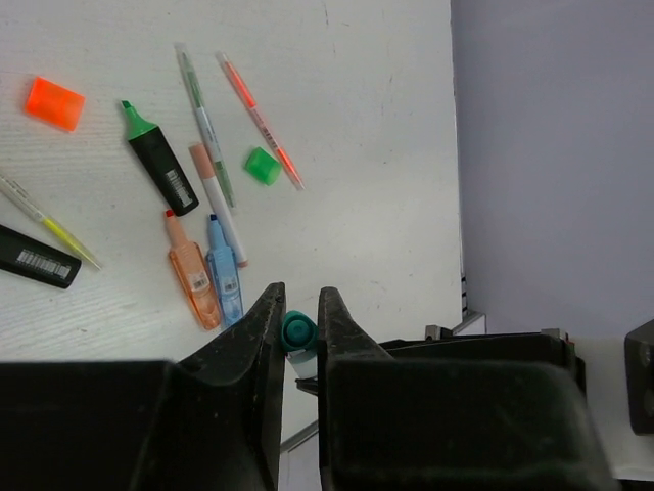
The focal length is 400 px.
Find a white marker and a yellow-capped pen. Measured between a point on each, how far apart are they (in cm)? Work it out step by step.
White marker: pixel (198, 150), depth ≈ 35.4 cm
Yellow-capped pen: pixel (51, 224), depth ≈ 28.4 cm
Difference in the image plane ≈ 10.9 cm
Depth difference = 35.4 - 28.4 = 7.0 cm
Distance = √(difference in the image plane² + depth difference²) = √(10.9² + 7.0²) = 13.0 cm
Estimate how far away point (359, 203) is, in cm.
51.0
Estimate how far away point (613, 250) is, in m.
0.592
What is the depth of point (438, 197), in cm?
63.8
